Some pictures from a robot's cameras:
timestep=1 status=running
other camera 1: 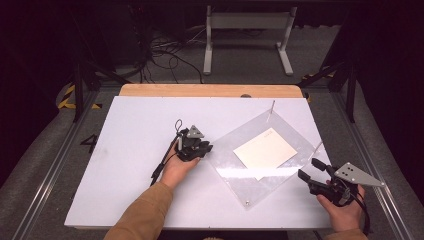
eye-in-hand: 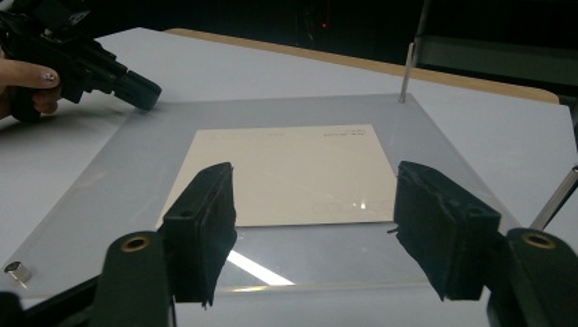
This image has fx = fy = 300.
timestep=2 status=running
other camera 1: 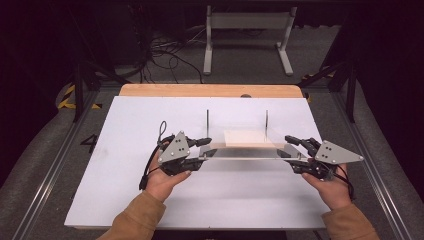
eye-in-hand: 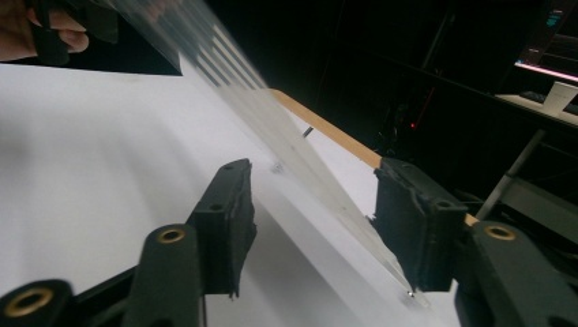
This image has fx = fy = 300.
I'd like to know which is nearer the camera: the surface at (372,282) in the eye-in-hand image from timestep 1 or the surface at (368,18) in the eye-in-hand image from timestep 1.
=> The surface at (372,282) in the eye-in-hand image from timestep 1
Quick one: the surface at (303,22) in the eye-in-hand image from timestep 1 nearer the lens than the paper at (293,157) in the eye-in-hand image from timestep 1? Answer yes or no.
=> No
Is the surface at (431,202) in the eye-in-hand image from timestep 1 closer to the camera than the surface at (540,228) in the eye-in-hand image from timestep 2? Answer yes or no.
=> Yes
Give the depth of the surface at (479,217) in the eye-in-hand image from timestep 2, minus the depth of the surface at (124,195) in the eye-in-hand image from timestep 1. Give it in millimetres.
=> 1309 mm
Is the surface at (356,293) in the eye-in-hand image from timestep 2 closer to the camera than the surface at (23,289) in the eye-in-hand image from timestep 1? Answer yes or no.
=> No
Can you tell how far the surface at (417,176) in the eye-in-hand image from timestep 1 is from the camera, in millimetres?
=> Approximately 89 mm
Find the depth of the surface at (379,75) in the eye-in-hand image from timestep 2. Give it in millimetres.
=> Approximately 1580 mm
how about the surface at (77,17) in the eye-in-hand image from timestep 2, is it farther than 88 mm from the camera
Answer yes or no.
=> Yes
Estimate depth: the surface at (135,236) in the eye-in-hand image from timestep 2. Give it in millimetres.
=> Approximately 249 mm
